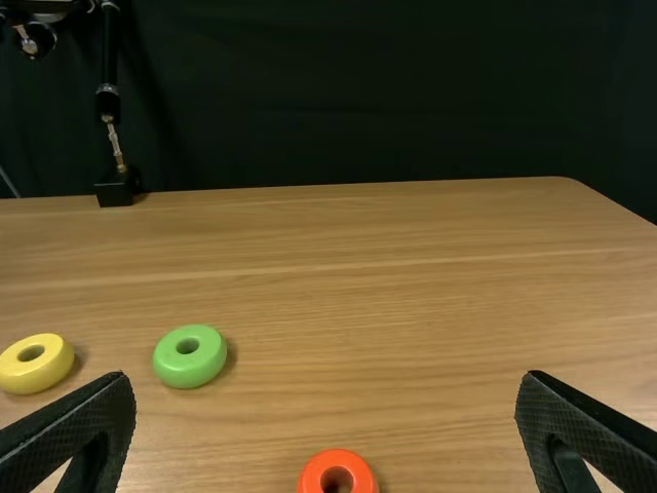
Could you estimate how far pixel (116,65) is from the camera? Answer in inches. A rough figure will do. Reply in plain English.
In this image, the depth of pixel (116,65) is roughly 23 inches.

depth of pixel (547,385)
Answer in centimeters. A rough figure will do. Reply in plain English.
The camera sees pixel (547,385) at a depth of 8 centimeters.

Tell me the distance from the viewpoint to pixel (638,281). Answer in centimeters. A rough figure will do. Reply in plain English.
Looking through the camera, pixel (638,281) is about 39 centimeters away.

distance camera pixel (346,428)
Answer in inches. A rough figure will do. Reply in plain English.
The estimated depth of pixel (346,428) from the camera is 10 inches.

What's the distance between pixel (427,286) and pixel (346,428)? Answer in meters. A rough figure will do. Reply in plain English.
The distance of pixel (427,286) from pixel (346,428) is about 0.18 meters.

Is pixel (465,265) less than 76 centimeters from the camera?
yes

